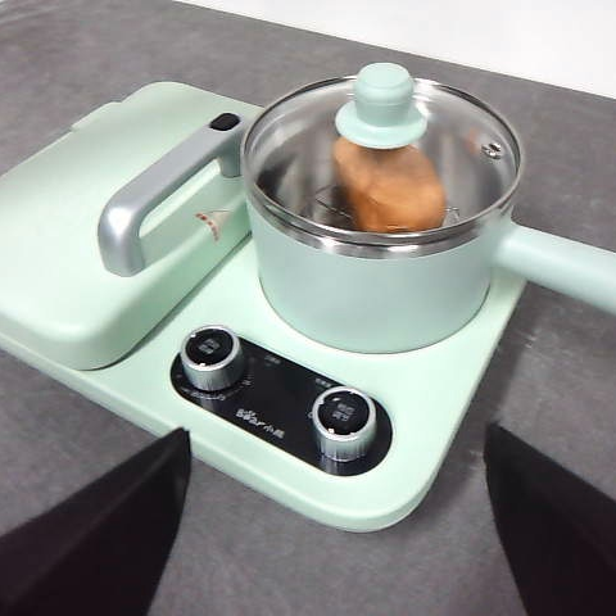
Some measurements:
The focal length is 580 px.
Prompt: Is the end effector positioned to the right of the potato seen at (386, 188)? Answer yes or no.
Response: no

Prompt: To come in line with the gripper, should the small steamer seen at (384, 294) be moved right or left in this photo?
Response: left

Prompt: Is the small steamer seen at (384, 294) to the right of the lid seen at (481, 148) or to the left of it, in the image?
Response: left

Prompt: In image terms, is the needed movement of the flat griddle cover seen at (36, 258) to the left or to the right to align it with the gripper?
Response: right

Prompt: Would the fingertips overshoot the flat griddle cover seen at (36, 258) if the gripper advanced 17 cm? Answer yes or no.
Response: no

